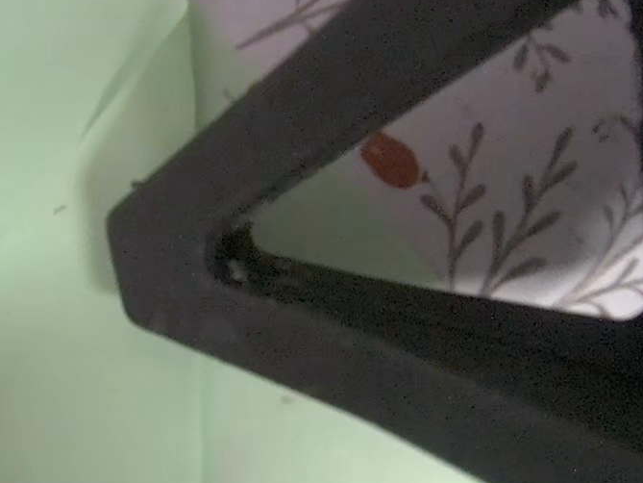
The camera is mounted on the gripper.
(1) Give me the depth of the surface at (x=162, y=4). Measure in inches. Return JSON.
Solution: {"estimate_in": 3.6}
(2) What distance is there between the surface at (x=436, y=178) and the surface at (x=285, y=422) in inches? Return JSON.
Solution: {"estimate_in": 1.6}
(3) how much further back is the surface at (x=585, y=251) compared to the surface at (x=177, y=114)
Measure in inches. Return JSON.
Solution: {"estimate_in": 0.8}
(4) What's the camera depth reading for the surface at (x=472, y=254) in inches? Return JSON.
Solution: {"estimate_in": 4.2}
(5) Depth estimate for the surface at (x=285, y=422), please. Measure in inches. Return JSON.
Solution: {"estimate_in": 3.8}
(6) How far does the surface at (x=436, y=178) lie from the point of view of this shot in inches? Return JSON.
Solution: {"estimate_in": 4.1}
